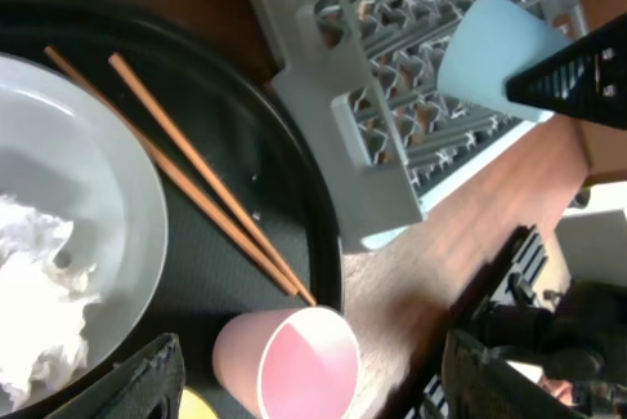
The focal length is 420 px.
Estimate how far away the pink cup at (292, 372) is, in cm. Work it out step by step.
Actual size ~ 9.7 cm
Edge pixels: (216, 376), (359, 369)
Size in pixels = sqrt((359 - 216)**2 + (376 - 369)**2) = 143 px
Depth = focal length * actual size / size in pixels = 420 * 9.7 / 143 = 28.5 cm
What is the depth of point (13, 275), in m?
0.20
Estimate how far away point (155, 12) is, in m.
0.31
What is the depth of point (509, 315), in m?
0.45
